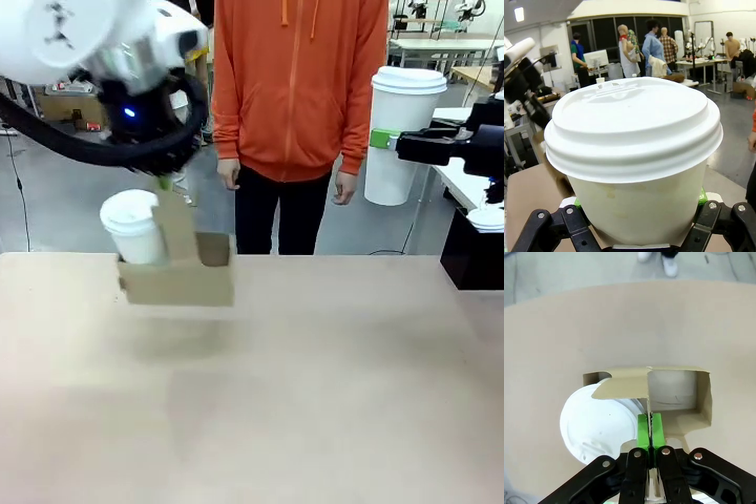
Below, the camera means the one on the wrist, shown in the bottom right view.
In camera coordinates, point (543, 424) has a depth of 48 centimetres.
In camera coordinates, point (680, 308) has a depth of 46 centimetres.
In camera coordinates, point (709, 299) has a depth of 45 centimetres.
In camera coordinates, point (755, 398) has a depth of 44 centimetres.
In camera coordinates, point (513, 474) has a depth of 49 centimetres.
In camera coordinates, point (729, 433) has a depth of 45 centimetres.
